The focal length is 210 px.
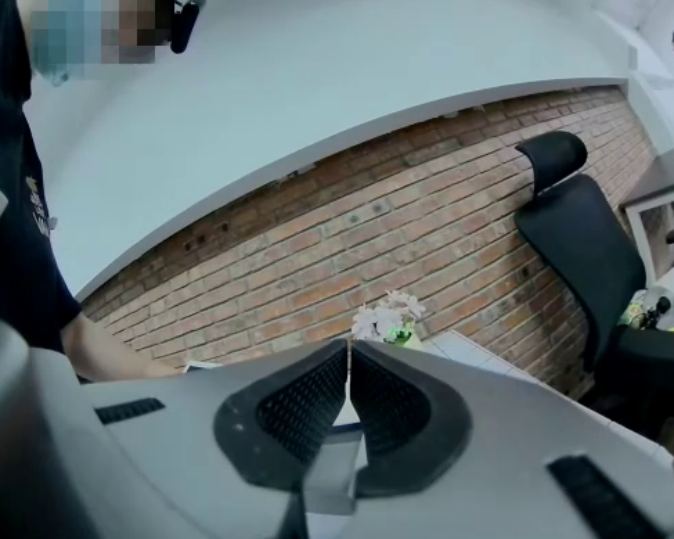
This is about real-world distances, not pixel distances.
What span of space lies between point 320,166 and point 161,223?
60.4cm

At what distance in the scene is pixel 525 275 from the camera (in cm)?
57.1

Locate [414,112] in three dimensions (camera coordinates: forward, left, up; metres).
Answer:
(0.532, -0.249, 0.495)

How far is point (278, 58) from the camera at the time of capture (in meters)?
0.55

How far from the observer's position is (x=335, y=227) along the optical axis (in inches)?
26.21

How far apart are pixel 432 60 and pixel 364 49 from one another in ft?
0.84

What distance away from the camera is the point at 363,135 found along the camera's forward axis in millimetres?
576

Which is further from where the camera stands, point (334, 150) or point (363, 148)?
point (363, 148)

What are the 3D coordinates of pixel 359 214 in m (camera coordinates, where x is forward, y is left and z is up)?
(0.656, -0.072, 0.179)

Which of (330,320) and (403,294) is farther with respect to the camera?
(330,320)

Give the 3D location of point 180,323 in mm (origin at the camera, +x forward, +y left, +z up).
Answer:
(747, 635, -236)

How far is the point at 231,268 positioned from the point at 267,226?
0.20 metres

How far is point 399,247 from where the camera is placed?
2.089ft

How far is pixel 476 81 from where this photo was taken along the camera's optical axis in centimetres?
47.0

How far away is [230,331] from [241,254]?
28.3cm

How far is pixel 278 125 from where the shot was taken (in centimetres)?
54.9

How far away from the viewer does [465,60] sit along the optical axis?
47.2 cm

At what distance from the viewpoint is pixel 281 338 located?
2.237 ft

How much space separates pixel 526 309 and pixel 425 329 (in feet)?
1.23

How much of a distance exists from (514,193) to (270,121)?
34.75 inches

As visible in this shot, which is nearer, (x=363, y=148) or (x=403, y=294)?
(x=403, y=294)
